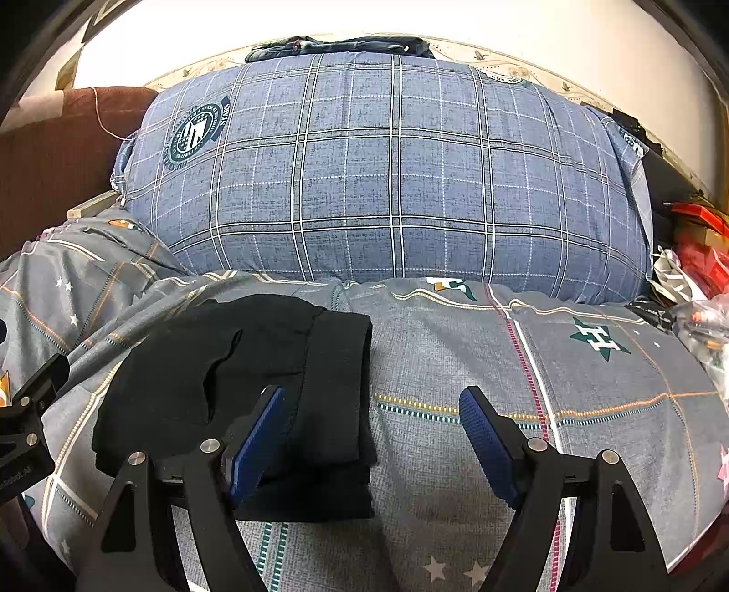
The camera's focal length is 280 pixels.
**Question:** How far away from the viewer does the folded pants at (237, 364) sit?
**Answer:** Roughly 17.0cm

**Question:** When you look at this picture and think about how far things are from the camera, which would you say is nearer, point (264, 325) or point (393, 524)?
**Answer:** Point (393, 524)

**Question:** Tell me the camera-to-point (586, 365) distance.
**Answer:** Roughly 24.4cm

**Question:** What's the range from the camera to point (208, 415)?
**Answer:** Roughly 14.3cm

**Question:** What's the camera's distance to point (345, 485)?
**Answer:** Roughly 14.0cm

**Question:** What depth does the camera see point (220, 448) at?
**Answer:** Roughly 6.8cm

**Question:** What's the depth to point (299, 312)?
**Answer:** Roughly 20.1cm

